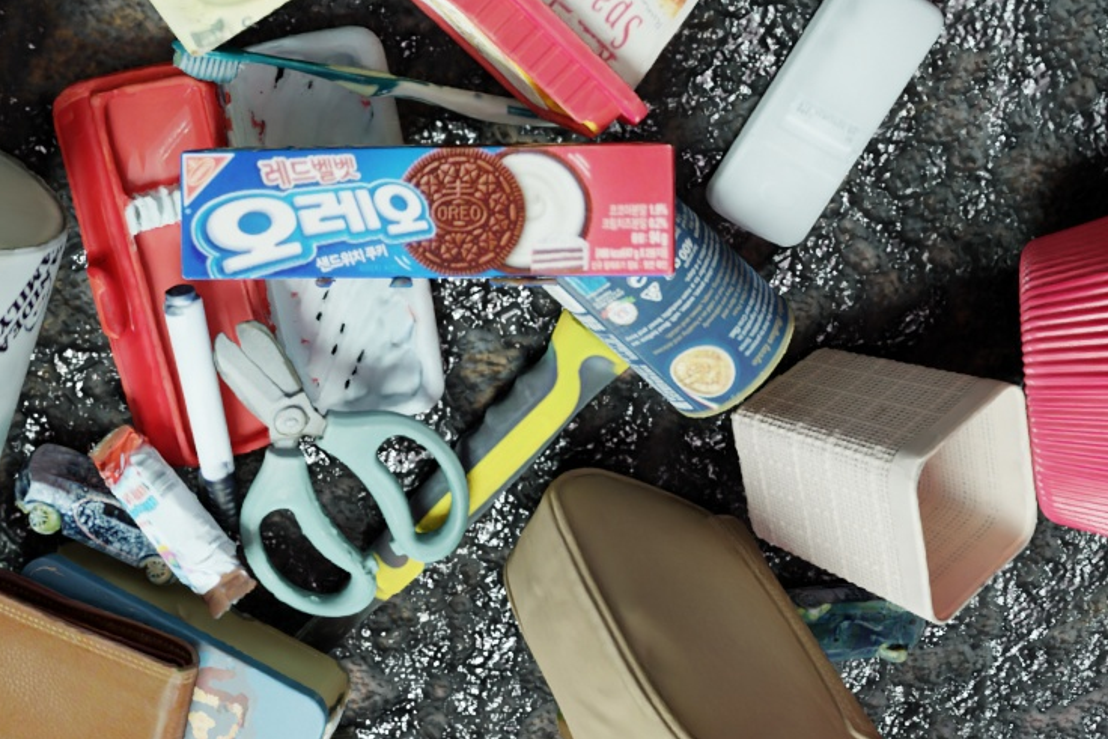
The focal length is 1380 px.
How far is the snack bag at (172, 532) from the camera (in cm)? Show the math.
Opposite edges: (105, 437), (239, 599)
Physical span across the view ≈ 10.0 cm
Apparent span = sqrt((239 - 105)^2 + (599 - 437)^2) = 210 px
Distance = focal length * physical span / apparent span = 1380 * 10.0 / 210 = 65.7 cm
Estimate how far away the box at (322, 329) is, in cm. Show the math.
Opposite edges: (109, 74), (192, 465)
Physical span across the view ≈ 19.1 cm
Apparent span = sqrt((192 - 109)^2 + (465 - 74)^2) = 400 px
Distance = focal length * physical span / apparent span = 1380 * 19.1 / 400 = 65.9 cm
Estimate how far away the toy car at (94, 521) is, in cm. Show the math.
Opposite edges: (52, 444), (152, 582)
Physical span across the view ≈ 8.6 cm
Apparent span = sqrt((152 - 52)^2 + (582 - 444)^2) = 170 px
Distance = focal length * physical span / apparent span = 1380 * 8.6 / 170 = 69.8 cm
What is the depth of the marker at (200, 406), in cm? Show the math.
Opposite edges: (178, 284), (231, 526)
Physical span across the view ≈ 11.7 cm
Apparent span = sqrt((231 - 178)^2 + (526 - 284)^2) = 248 px
Distance = focal length * physical span / apparent span = 1380 * 11.7 / 248 = 65.1 cm
